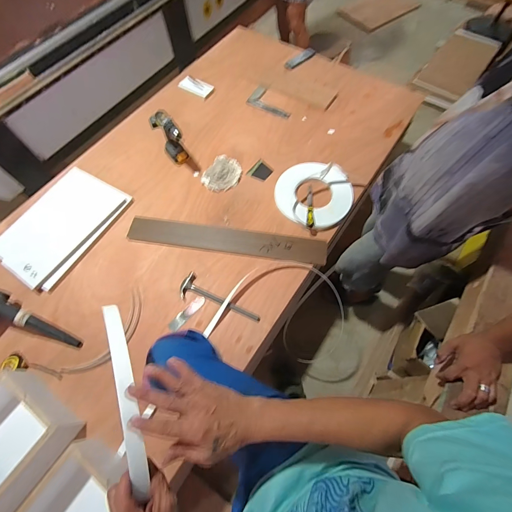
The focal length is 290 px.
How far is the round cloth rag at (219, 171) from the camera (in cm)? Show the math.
Edge pixels: (236, 159), (209, 190)
Physical size across the view ≈ 18.6 cm
Size in pixels = √((236 − 209)² + (190 − 159)²) = 41 px
Depth = focal length × physical size ÷ size in pixels = 290 × 18.6 ÷ 41 = 131.6 cm
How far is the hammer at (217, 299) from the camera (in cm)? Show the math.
Edge pixels: (188, 275), (258, 322)
Physical size across the view ≈ 31.2 cm
Size in pixels = √((258 − 188)² + (322 − 275)²) = 84 px
Depth = focal length × physical size ÷ size in pixels = 290 × 31.2 ÷ 84 = 107.7 cm
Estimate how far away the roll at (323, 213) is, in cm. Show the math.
Edge pixels: (273, 196), (353, 196)
Physical size across the view ≈ 34.5 cm
Size in pixels = 353 − 273 = 80 px
Depth = focal length × physical size ÷ size in pixels = 290 × 34.5 ÷ 80 = 125.1 cm
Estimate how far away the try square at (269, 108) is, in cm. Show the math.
Edge pixels: (248, 98), (290, 115)
Physical size across the view ≈ 23.8 cm
Size in pixels = √((290 − 248)² + (115 − 98)²) = 45 px
Depth = focal length × physical size ÷ size in pixels = 290 × 23.8 ÷ 45 = 153.4 cm
